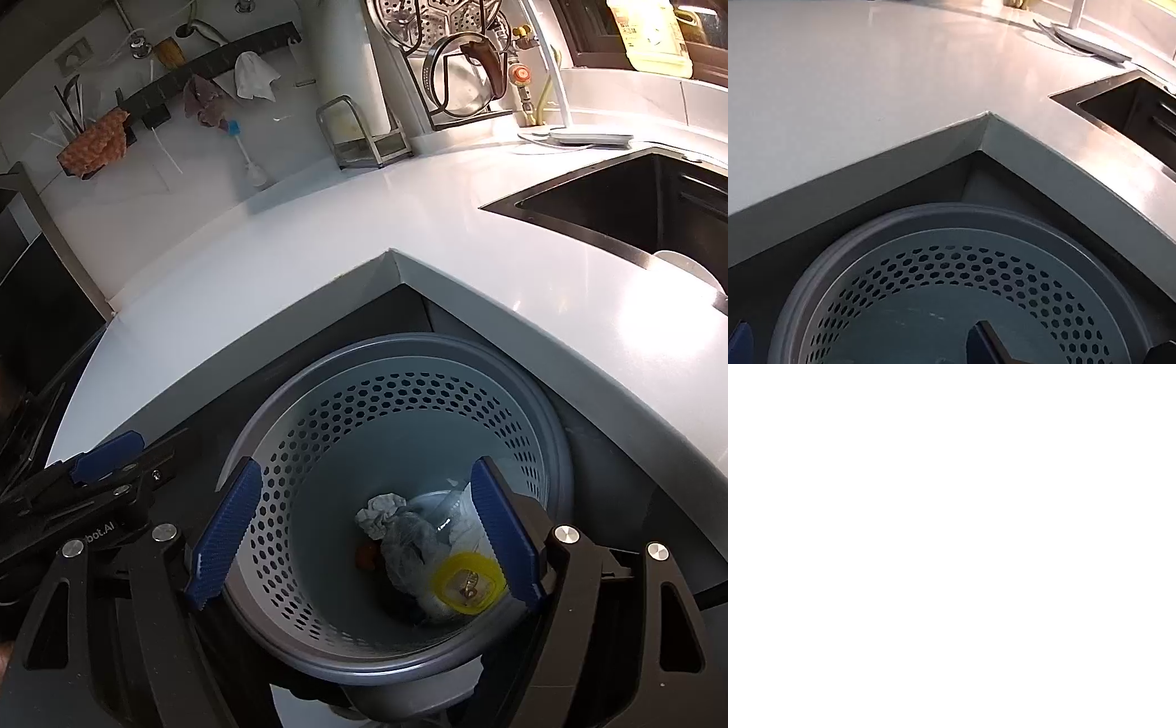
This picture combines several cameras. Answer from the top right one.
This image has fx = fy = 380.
Okay, how far behind the spot at pixel x=840, y=322 does the round grey perforated trash bin located at x=921, y=266 sit? Roughly is fine. Reply in plain English.
From the viewpoint, the round grey perforated trash bin located at x=921, y=266 is farther than the spot at pixel x=840, y=322 by approximately 45 mm.
Does the desk lamp located at x=1094, y=44 appear closer to the camera than the spot at pixel x=1129, y=311 in this picture? Yes or no?
no
Out of the spot at pixel x=1057, y=21 and the spot at pixel x=835, y=145, which one is the farther away? Reply in plain English.
When the spot at pixel x=1057, y=21 and the spot at pixel x=835, y=145 are compared by camera distance, the farther is the spot at pixel x=1057, y=21.
The spot at pixel x=885, y=27 closer than 900 mm to the lens? Yes or no?
yes
How far is the spot at pixel x=1038, y=46 from where the picture was taken? Roughly is fine. Reply in plain English.
From the viewpoint of this photo, the spot at pixel x=1038, y=46 is 544 mm away.
